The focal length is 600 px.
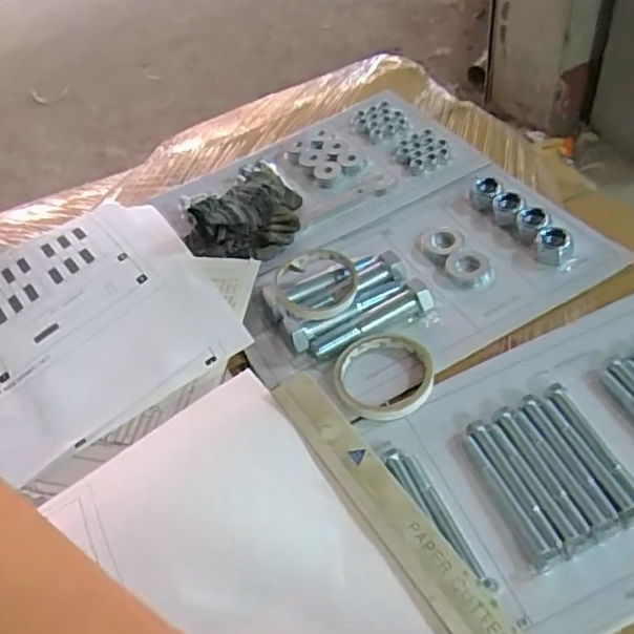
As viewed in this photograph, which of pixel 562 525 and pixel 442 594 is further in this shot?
pixel 562 525

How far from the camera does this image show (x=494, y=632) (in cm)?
35.7

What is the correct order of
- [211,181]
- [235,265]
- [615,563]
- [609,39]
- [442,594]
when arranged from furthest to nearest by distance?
[609,39], [211,181], [235,265], [615,563], [442,594]

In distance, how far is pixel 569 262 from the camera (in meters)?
0.608

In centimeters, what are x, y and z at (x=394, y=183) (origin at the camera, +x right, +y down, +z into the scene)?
(9.4, -16.3, 73.6)

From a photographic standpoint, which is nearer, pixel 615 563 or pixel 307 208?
pixel 615 563

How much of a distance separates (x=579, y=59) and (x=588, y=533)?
1.670 m

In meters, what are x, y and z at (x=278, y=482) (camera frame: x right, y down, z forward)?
(-0.029, 0.124, 0.453)

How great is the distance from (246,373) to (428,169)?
37.4 centimetres

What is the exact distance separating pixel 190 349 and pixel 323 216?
0.781 feet

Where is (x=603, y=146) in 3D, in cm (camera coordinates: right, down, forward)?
(82.1, -49.0, 173.0)

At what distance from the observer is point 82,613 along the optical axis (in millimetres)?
283

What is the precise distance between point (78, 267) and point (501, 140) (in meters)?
0.565

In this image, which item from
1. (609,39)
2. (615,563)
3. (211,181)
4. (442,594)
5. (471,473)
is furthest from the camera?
(609,39)

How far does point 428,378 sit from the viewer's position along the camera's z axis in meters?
0.539

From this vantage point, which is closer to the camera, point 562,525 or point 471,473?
point 562,525

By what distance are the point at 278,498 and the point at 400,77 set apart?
0.693m

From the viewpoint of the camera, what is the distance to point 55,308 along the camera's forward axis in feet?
2.107

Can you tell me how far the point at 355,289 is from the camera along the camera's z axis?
593 mm

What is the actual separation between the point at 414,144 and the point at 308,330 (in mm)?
326

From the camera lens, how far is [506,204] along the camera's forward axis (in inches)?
26.21

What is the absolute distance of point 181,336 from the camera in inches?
23.51

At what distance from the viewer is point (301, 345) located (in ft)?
1.896
